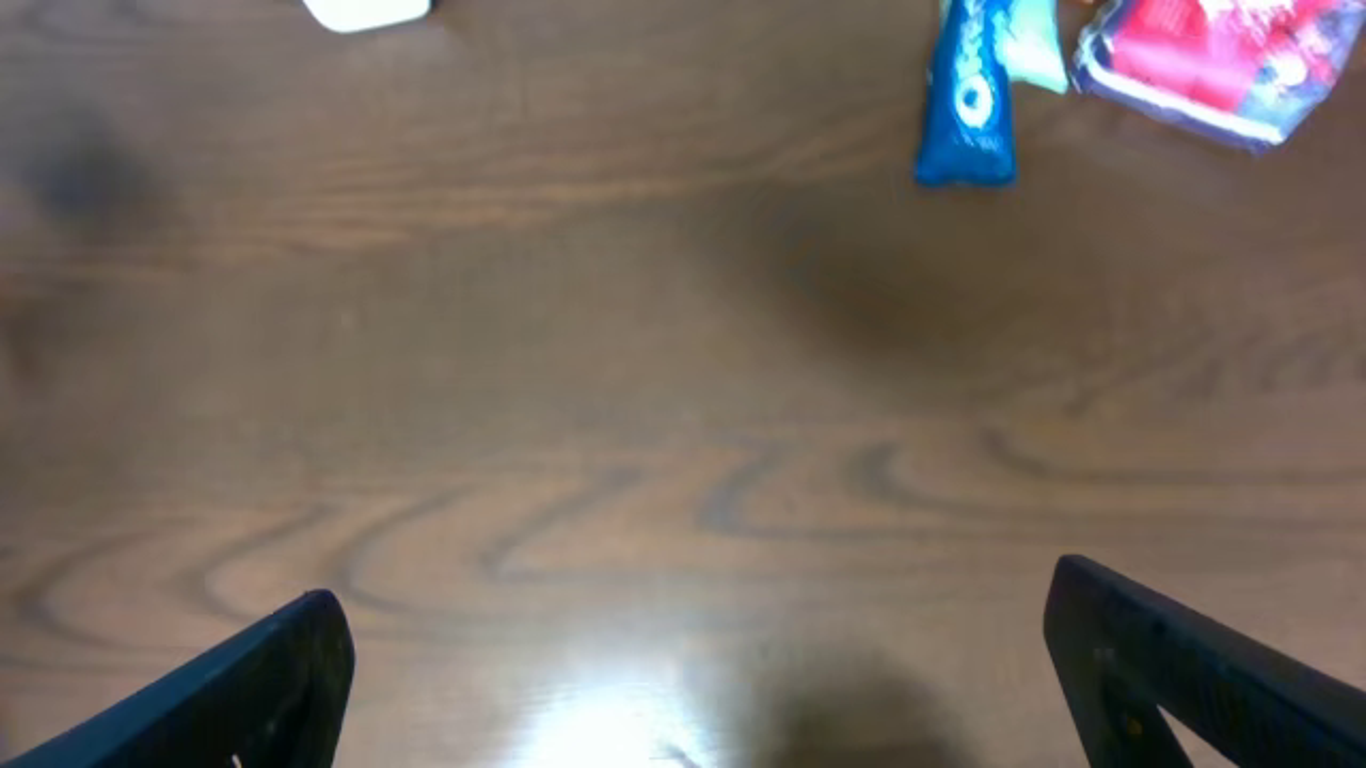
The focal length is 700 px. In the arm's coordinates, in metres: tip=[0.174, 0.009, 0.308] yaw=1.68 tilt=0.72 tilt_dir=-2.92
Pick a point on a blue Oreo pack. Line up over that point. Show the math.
Blue Oreo pack: at (970, 139)
Going straight down, the gripper lands at: (729, 596)
Offset right in the image ≈ 0.151 m
Offset up in the image ≈ 0.270 m
Image right, in the arm's axes = (cos(yaw), sin(yaw)) = (cos(1.68), sin(1.68)) = (-0.109, 0.994)
Image up, in the arm's axes = (-sin(yaw), cos(yaw)) = (-0.994, -0.109)
Move = offset right × image right + offset up × image up = 0.151 × (-0.109, 0.994) + 0.270 × (-0.994, -0.109) = (-0.285, 0.121) m
New position = tip + move = (0.174, 0.009) + (-0.285, 0.121) = (-0.111, 0.130) m
Length of the move = √((-0.285)² + 0.121²) = 0.310 m
Already lined up (within 0.02 m)? 0.310 ≥ 0.02, so no
